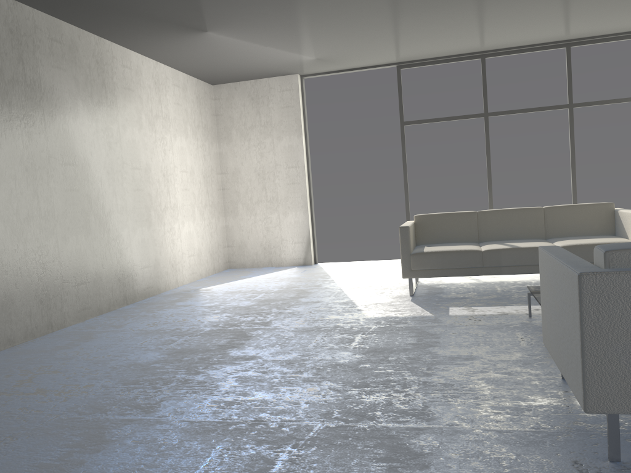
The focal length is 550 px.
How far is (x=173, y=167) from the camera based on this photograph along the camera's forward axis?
20.3 feet

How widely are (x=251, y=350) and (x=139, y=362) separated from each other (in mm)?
650

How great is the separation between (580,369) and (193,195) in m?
5.52

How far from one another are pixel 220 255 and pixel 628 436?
595 centimetres

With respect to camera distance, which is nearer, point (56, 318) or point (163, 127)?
point (56, 318)

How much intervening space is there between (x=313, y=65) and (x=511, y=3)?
2.51 metres

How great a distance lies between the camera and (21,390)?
2.84 meters

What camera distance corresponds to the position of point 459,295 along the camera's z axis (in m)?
4.45

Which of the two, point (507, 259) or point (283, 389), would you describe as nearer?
point (283, 389)

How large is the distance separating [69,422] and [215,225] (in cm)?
497

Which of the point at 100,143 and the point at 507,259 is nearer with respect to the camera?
the point at 507,259

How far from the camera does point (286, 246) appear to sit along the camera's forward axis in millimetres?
7301

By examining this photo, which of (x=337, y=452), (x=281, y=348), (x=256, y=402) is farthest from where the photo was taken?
(x=281, y=348)

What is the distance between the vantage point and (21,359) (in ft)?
11.4

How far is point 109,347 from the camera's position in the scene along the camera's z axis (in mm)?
3620

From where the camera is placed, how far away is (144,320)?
14.5ft

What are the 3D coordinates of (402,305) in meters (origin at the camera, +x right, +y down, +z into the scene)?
(0.67, 0.54, 4.23)

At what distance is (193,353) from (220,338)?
35 centimetres

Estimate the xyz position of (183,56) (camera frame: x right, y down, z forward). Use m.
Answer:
(-1.42, -1.93, 5.88)

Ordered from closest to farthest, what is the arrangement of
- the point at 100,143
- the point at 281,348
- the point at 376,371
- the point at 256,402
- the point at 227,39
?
the point at 256,402
the point at 376,371
the point at 281,348
the point at 100,143
the point at 227,39

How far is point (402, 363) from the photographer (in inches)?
110

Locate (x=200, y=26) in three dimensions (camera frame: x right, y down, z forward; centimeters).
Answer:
(-103, -189, 492)

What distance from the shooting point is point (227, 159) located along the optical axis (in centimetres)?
740
